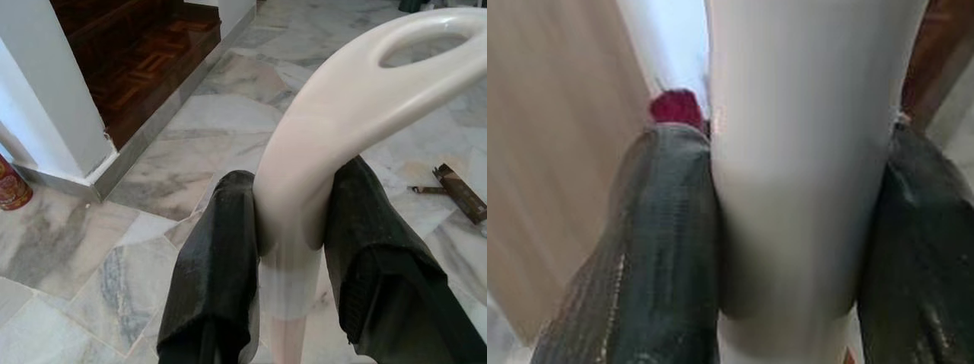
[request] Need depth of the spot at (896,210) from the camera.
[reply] 8 cm.
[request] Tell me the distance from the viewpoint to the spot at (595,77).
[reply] 114 cm.
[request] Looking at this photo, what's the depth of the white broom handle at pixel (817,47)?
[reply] 6 cm.
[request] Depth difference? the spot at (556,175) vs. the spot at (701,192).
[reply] 105 cm.
